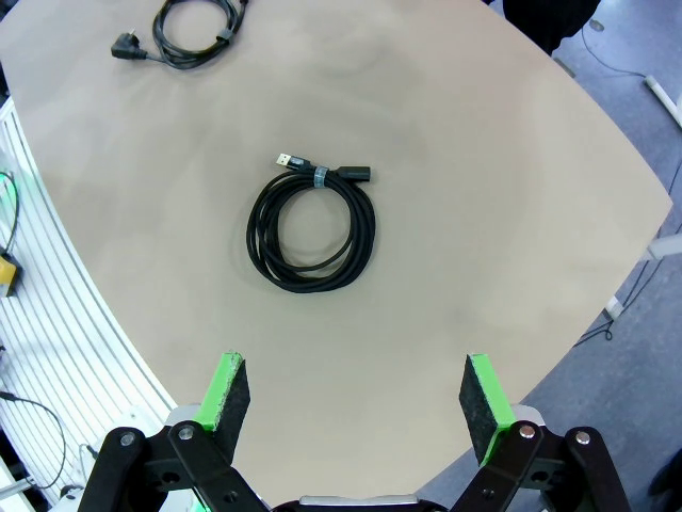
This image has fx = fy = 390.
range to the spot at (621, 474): 111.3 cm
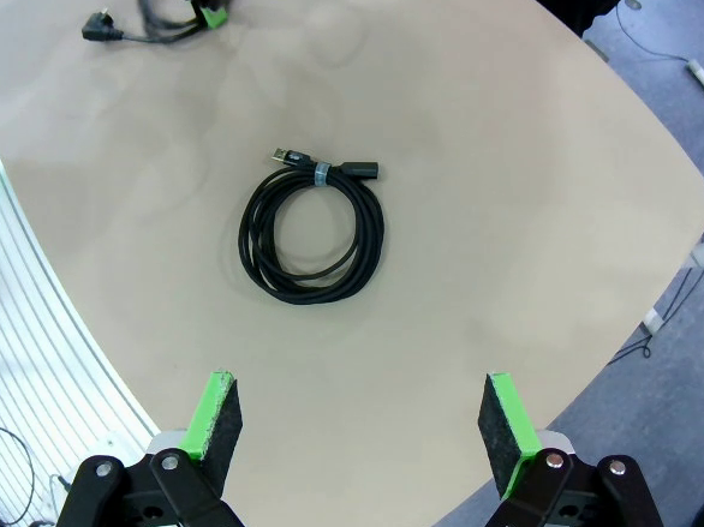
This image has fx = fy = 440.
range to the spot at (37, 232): 41.0 cm
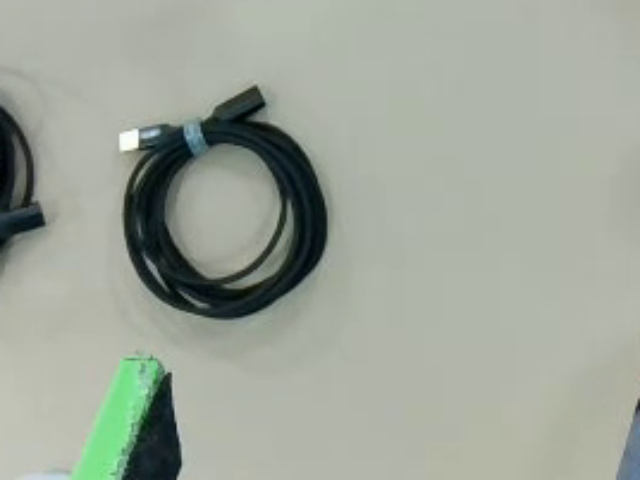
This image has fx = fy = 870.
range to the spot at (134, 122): 55.6 cm
